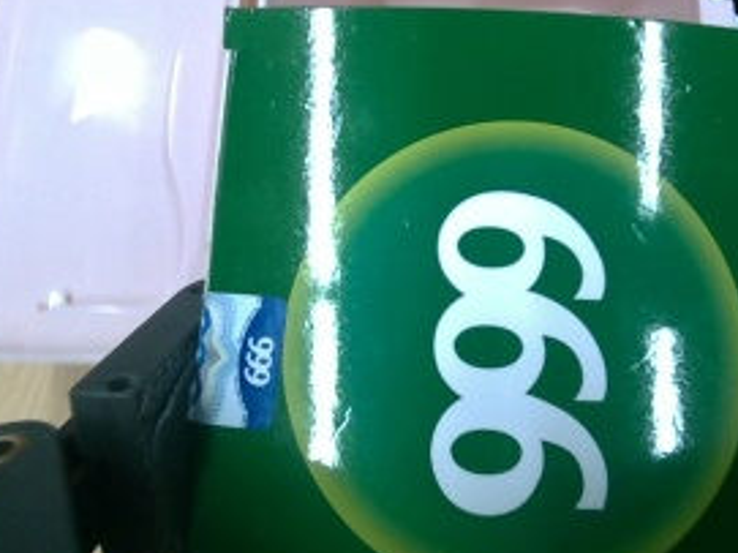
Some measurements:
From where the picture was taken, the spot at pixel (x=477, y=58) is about 8 cm away.
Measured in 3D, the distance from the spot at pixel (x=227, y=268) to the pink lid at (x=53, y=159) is 22 cm.
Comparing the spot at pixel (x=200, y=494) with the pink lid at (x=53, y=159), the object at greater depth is the pink lid at (x=53, y=159).
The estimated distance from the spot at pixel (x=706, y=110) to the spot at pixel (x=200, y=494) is 8 cm.
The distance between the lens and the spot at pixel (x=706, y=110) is 7 cm.
